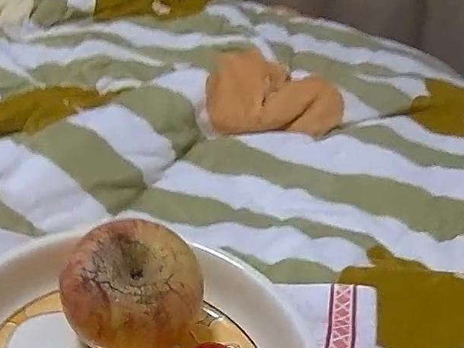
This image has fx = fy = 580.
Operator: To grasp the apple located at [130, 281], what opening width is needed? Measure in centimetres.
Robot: Probably around 6.7cm.
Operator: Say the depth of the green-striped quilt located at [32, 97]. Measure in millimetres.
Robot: About 772mm.
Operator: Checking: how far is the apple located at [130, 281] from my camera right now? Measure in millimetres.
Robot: 266mm.
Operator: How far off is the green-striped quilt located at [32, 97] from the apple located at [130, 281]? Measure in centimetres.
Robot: 60.3cm
